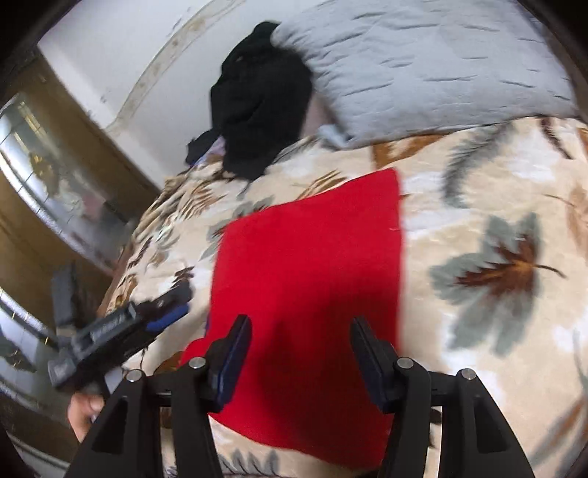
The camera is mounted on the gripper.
**Camera distance of the spot at (168, 162)? Write numbers in words.**
One thousand seventy-three millimetres.

**What's the z-distance of the spot at (327, 103) from the camera? Write numbers in words.**
Three hundred twenty-three millimetres.

**Give the range difference of the spot at (243, 266) relative to the spot at (410, 325). Write numbers in words.**
Seventy millimetres.

**Out of the spot at (168, 346) and the spot at (184, 116), which one is the farther away?**
The spot at (184, 116).

**In this picture, how far from the camera is the spot at (318, 325)? Write numbers in words.**
One hundred seventy-eight millimetres.

**What is the Euclidean distance between the spot at (184, 116) and the spot at (168, 346)? Write numbers in words.**
One thousand seventeen millimetres.

